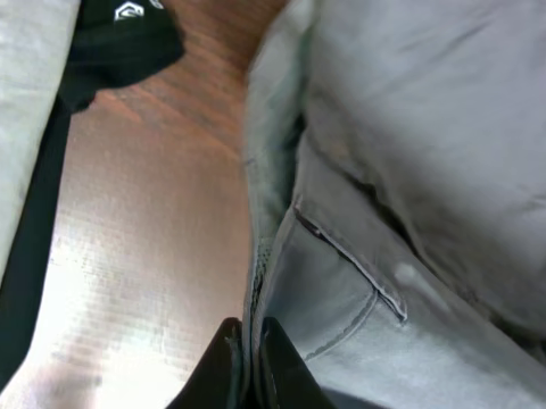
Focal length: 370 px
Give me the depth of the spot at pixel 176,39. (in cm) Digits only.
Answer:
23.2
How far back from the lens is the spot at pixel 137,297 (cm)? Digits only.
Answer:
26.3
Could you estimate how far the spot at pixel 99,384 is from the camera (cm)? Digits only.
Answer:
26.5
